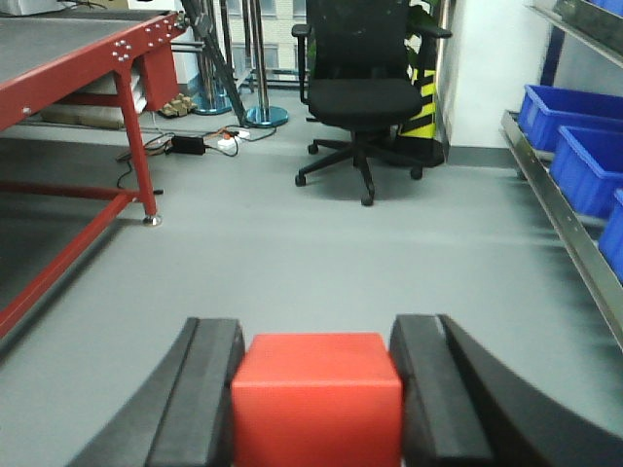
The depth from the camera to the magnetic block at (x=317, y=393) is 9 centimetres.
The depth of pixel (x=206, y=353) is 10 centimetres.
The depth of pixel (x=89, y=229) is 178 centimetres.
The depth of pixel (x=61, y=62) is 143 centimetres.
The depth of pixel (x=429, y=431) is 8 centimetres.
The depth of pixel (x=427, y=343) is 10 centimetres.
